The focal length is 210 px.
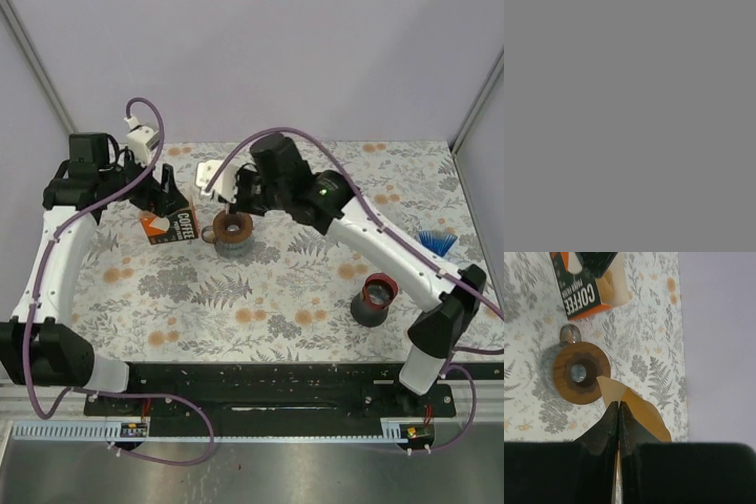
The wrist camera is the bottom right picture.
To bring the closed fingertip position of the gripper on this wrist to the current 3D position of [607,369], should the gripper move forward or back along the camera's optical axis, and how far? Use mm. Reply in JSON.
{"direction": "forward", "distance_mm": 200}

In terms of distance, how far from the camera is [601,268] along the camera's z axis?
148 mm

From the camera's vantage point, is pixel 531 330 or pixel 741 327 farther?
pixel 741 327

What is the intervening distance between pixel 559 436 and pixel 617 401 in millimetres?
318

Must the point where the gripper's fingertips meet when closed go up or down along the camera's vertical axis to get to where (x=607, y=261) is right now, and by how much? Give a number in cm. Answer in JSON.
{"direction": "up", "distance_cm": 10.3}

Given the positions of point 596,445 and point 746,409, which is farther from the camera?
point 746,409

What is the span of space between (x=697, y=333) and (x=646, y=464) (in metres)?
0.616

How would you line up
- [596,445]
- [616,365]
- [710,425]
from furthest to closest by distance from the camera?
[710,425], [616,365], [596,445]

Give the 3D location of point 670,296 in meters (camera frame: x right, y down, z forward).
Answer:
(0.116, -0.233, 0.594)

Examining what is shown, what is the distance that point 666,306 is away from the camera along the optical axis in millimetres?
586

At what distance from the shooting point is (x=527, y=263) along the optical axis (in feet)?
1.185

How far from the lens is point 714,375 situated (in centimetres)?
57.9

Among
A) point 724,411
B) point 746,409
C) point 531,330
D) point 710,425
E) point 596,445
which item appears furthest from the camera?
point 710,425

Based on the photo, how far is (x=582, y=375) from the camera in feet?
1.137

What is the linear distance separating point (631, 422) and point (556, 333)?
0.348 metres

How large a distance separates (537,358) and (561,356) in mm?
108

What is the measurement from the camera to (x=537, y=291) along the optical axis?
37.4 cm

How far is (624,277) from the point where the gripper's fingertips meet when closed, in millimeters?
267

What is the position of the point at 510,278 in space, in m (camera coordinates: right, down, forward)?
(-0.208, -0.171, 0.344)

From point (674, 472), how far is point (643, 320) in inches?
20.91

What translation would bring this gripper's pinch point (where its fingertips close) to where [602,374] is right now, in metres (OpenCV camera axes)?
(-0.037, -0.028, 0.195)

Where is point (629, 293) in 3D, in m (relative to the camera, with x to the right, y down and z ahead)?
(-0.002, -0.207, 0.504)

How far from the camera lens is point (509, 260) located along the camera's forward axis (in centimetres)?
34.3

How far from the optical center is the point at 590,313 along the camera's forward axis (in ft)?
1.178

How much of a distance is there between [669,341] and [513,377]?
41.9 cm

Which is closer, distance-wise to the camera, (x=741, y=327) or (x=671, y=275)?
(x=741, y=327)

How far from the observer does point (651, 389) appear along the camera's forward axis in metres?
0.563
